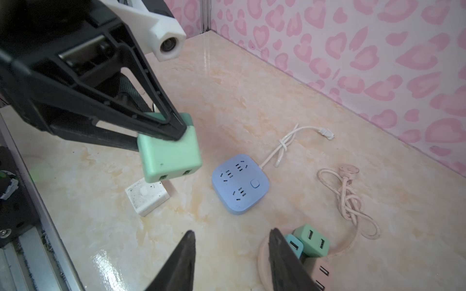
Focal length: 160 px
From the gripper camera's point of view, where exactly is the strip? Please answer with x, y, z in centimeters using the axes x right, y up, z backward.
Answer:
(1.6, -6.9, -31.8)
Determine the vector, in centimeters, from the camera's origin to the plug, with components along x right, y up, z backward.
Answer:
(-4.4, -0.7, -11.6)
